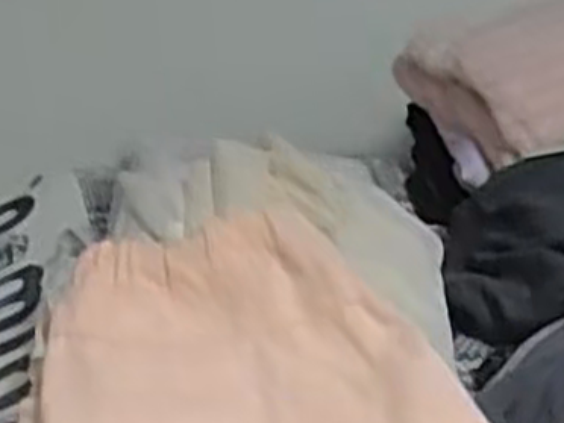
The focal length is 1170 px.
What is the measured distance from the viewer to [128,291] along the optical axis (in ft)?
2.423

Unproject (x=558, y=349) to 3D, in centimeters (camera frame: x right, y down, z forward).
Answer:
(20.1, 10.0, 82.8)

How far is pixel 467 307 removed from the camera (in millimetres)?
1014

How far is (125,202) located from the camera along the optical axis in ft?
3.343

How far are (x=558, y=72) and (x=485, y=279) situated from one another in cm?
22.3

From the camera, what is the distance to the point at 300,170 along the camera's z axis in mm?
1005

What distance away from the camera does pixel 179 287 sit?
747mm

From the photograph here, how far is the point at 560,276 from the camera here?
3.125 feet

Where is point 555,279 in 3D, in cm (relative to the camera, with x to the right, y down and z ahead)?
(22.8, 5.6, 95.6)

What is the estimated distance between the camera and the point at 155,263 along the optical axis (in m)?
0.749

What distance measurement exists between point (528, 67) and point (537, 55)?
20 millimetres

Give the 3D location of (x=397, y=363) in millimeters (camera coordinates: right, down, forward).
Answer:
(70, 92, 700)

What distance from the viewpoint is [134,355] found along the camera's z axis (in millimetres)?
709

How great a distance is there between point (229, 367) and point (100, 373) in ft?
0.245

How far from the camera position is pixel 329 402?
27.13 inches
